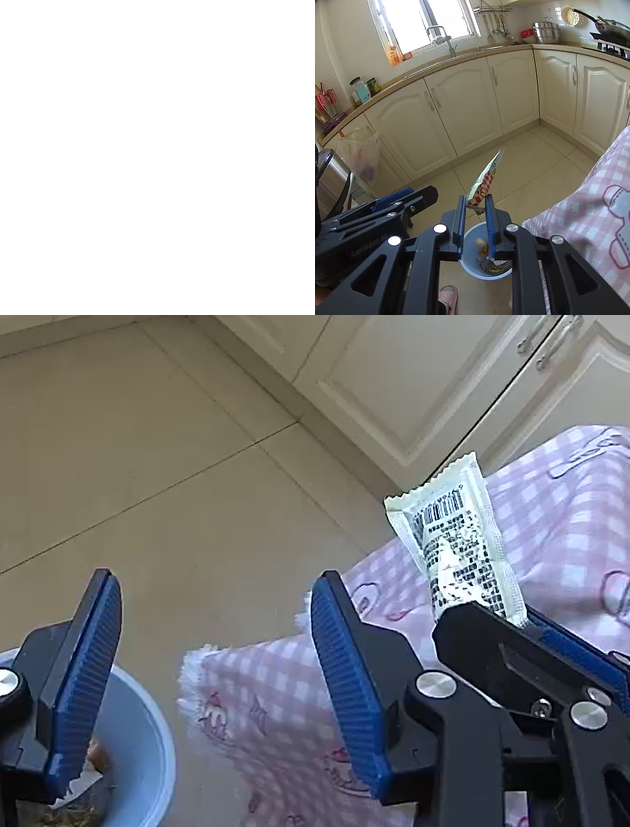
Q: From where this photo was taken, how far away is the pink checked cloth at <603, 545>? Round it.
A: About 0.25 metres from the camera.
Q: distance the pink checked cloth at <603, 545> and the light-blue trash bin at <142, 761>
Round it.
A: They're about 0.52 metres apart.
Q: Of the two, the point at <512, 376> and the light-blue trash bin at <142, 761>, which is closest to the camera?
A: I'd say the light-blue trash bin at <142, 761>.
Q: Give the depth of the point at <61, 562> relative to the camera. Round it.
A: About 0.83 metres.
Q: camera to the point at <439, 538> distance pls
Round it.
A: It's 0.16 metres away.
Q: Could you estimate how far the point at <357, 517> is from the camera? Round it.
A: The camera is 1.23 metres from the point at <357, 517>.
Q: How far from the camera would you say the point at <581, 563> is? Round it.
A: Maybe 0.25 metres.
Q: Estimate the distance between the camera and the point at <445, 534>. Round it.
A: The depth is 0.16 metres.
